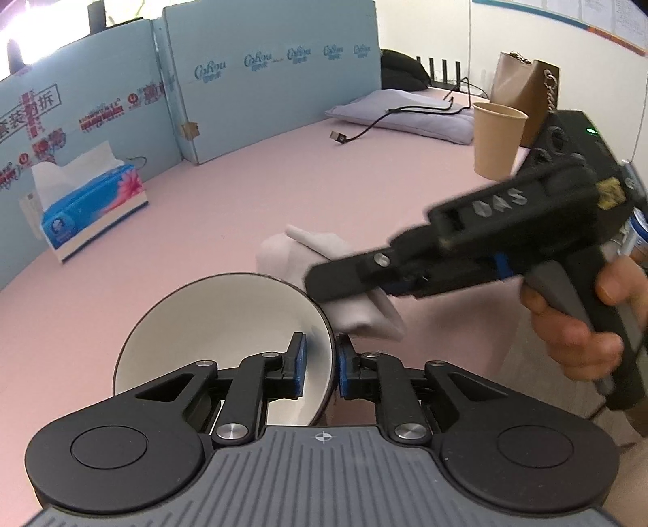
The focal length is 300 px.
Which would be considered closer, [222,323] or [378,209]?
[222,323]

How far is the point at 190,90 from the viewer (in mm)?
361

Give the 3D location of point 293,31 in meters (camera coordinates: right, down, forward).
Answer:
(-0.052, -0.426, 0.409)

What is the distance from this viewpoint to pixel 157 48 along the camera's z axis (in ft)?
1.059

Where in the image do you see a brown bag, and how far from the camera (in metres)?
(523,89), 0.377 metres

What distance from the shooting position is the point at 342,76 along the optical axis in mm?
529

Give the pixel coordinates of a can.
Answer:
(638, 235)

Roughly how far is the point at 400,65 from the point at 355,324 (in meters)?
0.950

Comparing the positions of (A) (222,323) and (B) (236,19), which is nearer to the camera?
(A) (222,323)

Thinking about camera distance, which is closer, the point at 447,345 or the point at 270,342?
the point at 270,342

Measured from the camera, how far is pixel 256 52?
1.291 feet

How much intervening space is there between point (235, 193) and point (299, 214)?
10.4 cm

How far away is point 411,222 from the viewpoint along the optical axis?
10.90 inches

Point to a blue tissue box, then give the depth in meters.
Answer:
[94,206], 0.294 meters

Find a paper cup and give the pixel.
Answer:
[496, 138]

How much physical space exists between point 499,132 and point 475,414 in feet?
1.169

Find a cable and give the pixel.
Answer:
(399, 110)

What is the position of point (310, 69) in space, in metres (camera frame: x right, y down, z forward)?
(-0.024, -0.379, 0.476)

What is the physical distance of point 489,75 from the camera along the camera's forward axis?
4.449 feet

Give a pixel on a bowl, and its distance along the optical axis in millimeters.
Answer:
[227,324], 154 millimeters

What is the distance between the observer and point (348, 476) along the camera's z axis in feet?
0.150

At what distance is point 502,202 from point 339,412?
12.9 cm

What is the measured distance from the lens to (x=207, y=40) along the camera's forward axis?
0.330 metres
